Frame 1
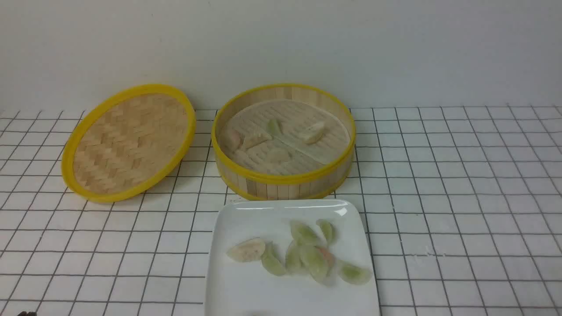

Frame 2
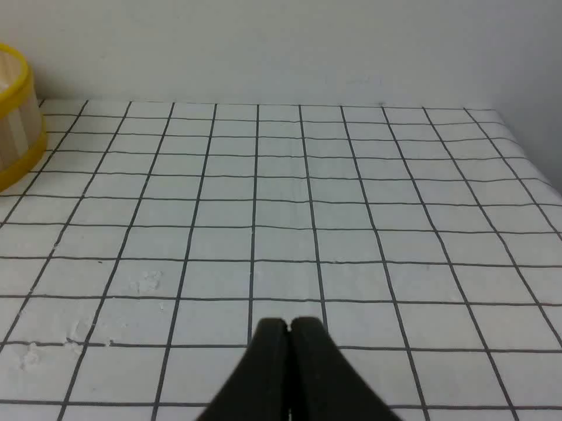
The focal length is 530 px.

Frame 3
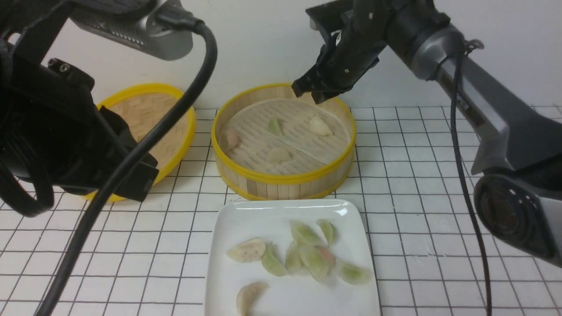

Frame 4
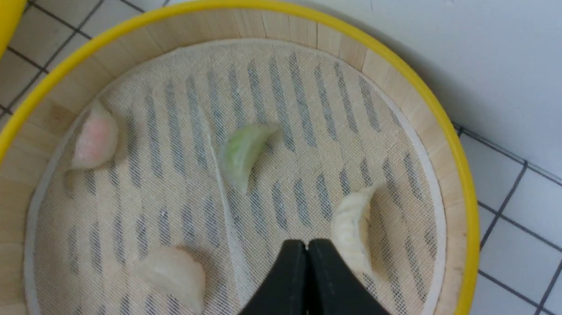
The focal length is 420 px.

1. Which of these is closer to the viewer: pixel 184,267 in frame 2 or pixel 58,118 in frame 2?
Pixel 184,267 in frame 2.
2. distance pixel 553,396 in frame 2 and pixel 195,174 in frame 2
Approximately 31.7 cm.
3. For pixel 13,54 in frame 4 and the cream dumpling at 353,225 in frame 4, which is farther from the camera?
Pixel 13,54 in frame 4.
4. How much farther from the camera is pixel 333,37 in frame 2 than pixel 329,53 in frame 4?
29.7 cm.
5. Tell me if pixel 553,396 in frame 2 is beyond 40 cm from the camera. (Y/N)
N.
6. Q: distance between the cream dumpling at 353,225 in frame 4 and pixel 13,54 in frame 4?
Approximately 27.4 cm.
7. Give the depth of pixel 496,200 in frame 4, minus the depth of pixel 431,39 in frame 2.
-29.1 cm.
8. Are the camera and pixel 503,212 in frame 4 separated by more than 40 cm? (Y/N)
N.
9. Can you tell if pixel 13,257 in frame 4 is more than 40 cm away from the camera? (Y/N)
N.
